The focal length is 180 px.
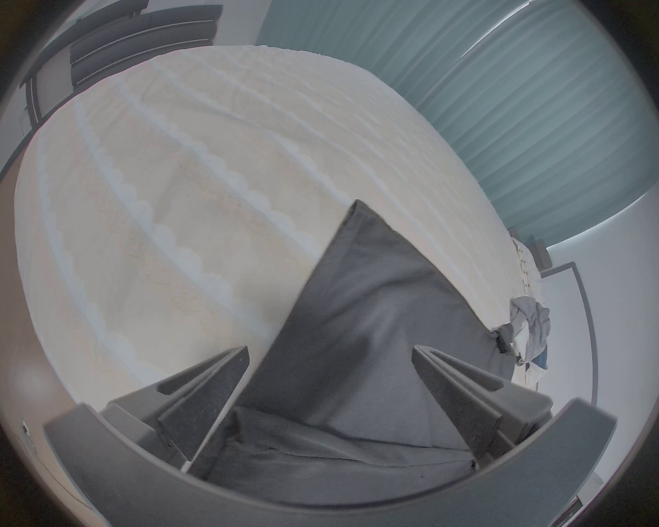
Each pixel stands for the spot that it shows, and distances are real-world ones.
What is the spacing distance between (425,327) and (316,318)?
12.9 centimetres

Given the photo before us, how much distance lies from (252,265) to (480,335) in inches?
14.34

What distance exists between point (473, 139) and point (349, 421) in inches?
65.31

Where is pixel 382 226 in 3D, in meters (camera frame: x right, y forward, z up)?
(0.062, 0.197, 0.043)

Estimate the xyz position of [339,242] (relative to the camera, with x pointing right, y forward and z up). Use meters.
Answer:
(0.010, 0.165, 0.020)

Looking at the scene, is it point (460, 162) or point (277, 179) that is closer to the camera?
point (277, 179)

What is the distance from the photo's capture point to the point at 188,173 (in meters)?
0.120

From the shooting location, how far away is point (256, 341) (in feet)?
0.372

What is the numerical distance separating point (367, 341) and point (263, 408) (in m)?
0.097

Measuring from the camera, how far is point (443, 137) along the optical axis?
39.73 inches

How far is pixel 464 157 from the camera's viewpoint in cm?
102.5

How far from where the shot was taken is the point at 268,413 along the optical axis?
0.093 metres

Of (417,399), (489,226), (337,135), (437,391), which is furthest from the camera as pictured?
(489,226)

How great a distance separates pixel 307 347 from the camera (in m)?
0.123

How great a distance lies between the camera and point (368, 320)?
5.99 inches

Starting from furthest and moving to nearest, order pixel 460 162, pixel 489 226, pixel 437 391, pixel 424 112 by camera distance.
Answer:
pixel 424 112 > pixel 460 162 > pixel 489 226 > pixel 437 391

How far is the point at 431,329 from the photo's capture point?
18.3cm

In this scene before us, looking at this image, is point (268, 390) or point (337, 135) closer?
point (268, 390)

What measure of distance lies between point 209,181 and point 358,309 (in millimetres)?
173

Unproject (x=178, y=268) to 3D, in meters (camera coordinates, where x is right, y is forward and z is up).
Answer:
(-0.105, 0.102, -0.003)

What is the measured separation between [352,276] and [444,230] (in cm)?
25.3

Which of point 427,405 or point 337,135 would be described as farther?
point 337,135

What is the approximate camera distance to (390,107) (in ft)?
1.548
